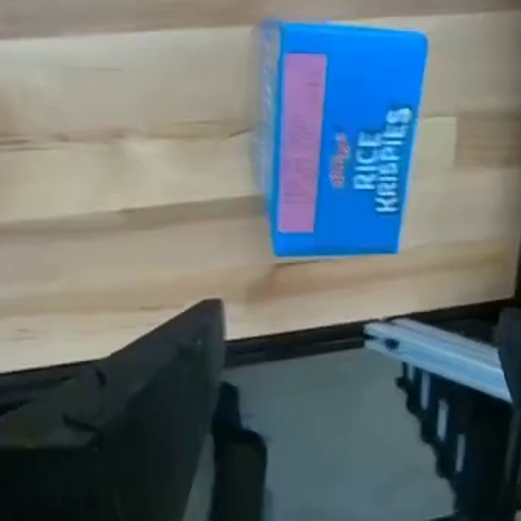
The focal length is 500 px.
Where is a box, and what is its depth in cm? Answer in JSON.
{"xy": [340, 69], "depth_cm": 15.9}
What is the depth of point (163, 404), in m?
0.075
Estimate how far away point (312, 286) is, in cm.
31.7
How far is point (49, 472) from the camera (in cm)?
5.0
